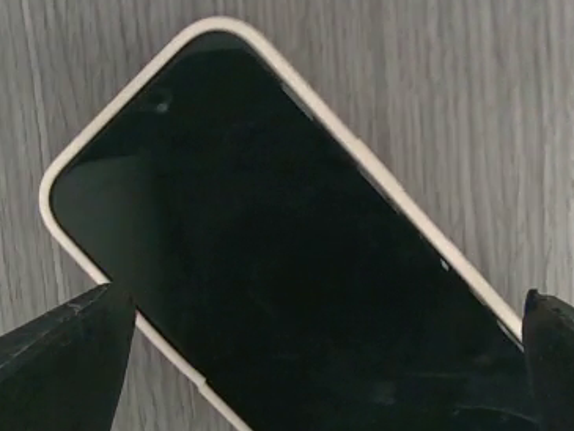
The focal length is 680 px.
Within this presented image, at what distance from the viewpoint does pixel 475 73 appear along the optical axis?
0.575 feet

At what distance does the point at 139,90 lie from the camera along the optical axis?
175mm

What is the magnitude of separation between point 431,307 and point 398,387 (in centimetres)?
2.3

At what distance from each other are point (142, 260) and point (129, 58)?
0.054 meters

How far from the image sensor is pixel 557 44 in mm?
172

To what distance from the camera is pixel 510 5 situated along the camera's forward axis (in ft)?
0.565

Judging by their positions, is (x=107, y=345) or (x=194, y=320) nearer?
(x=107, y=345)

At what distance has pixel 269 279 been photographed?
178mm

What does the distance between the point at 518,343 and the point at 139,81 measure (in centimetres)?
11.8

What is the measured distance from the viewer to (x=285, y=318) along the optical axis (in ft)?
0.586

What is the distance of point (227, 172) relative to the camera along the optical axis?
0.576ft

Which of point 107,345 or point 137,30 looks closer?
point 107,345

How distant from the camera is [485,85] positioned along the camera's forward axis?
17.5 cm

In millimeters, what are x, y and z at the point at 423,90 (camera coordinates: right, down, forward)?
(36, -33, 177)

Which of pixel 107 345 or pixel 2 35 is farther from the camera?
pixel 2 35

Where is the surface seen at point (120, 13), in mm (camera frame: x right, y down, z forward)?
(-44, -53, 185)

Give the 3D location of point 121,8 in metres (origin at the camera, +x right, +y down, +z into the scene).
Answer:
(-0.043, -0.055, 0.185)

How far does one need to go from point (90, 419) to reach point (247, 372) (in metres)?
0.057

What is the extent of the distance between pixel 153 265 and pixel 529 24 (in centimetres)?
11.6

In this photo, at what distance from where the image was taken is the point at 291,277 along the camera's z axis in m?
0.177
